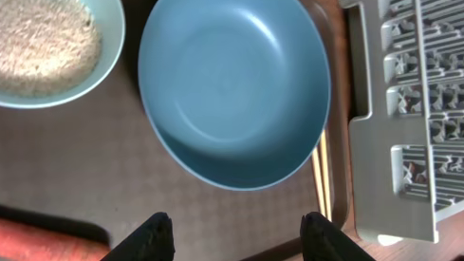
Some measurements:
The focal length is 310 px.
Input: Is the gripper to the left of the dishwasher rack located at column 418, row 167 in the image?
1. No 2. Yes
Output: 2
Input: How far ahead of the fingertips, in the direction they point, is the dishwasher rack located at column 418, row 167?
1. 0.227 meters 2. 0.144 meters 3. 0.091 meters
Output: 1
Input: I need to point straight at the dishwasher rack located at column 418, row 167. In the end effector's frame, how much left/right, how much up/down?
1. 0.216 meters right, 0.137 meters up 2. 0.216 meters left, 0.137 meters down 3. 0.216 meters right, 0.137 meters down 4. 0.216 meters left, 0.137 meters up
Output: 3
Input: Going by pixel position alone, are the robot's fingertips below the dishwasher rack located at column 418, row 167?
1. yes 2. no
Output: 1
